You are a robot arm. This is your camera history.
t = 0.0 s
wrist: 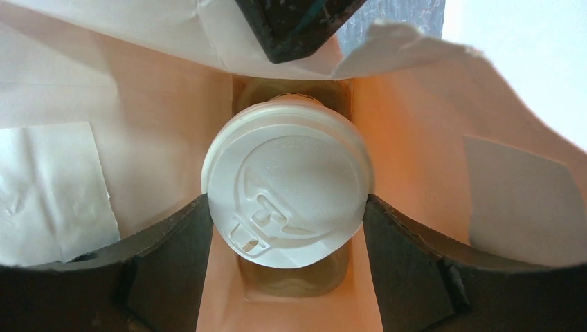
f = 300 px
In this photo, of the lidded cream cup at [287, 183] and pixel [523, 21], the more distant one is pixel [523, 21].
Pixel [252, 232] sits 15 cm from the camera.
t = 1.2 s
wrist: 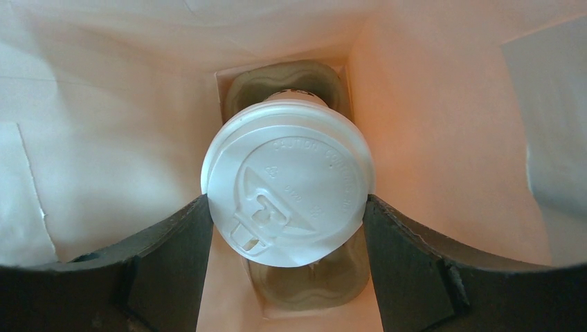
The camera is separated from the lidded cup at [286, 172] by 14 cm.
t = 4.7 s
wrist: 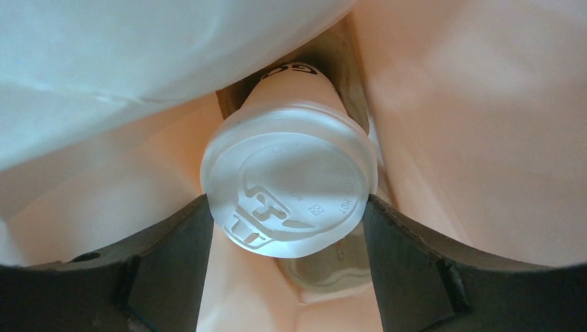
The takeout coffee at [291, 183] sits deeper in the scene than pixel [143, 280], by 8 cm.
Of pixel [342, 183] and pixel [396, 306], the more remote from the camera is pixel [342, 183].
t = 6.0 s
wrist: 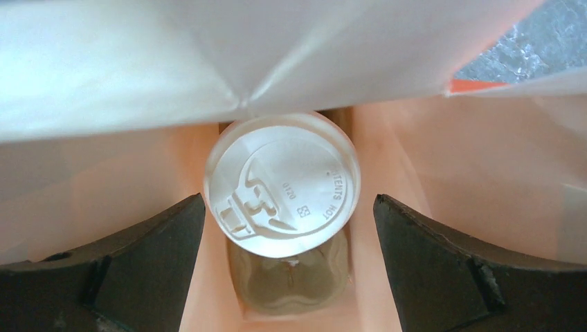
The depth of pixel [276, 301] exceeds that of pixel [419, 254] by 19 cm.
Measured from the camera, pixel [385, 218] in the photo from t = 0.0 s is 11 cm away.
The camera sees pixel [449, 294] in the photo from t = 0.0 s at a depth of 7 cm.
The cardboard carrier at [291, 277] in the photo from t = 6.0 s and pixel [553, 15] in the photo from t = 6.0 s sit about 34 cm from each other.
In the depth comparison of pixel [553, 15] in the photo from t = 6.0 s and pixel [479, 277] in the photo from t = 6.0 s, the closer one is pixel [479, 277] in the photo from t = 6.0 s.
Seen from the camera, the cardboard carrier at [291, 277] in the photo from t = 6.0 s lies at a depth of 29 cm.
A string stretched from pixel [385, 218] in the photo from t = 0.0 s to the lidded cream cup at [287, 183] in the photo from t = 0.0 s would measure 5 cm.
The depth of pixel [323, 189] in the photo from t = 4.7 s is 15 cm.
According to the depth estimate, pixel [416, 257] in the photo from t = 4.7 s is 8 cm from the camera.
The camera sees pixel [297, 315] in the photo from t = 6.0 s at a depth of 28 cm.
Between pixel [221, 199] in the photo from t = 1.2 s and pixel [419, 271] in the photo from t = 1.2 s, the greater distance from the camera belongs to pixel [221, 199] in the photo from t = 1.2 s.
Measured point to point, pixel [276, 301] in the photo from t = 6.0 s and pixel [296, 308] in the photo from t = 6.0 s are 2 cm apart.
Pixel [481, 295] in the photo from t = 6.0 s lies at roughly 7 cm from the camera.
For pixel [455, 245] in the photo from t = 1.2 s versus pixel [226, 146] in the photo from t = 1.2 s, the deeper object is pixel [226, 146] in the photo from t = 1.2 s.
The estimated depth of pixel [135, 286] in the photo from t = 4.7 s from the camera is 7 cm.
